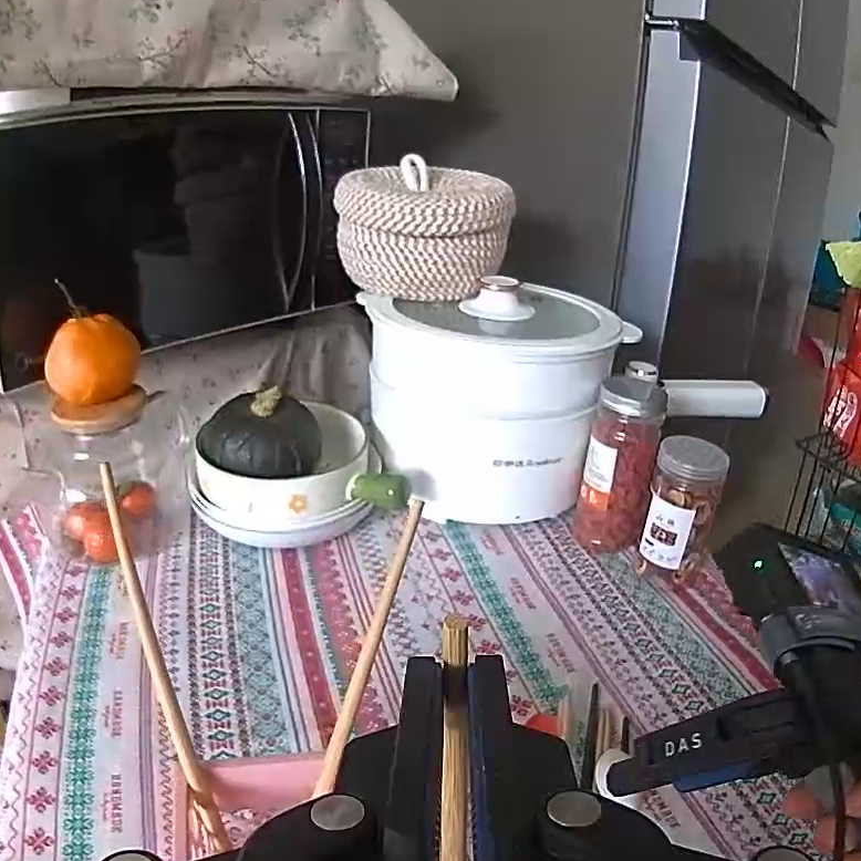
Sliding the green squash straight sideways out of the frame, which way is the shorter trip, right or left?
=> Left
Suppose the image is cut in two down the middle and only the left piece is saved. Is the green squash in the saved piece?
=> Yes
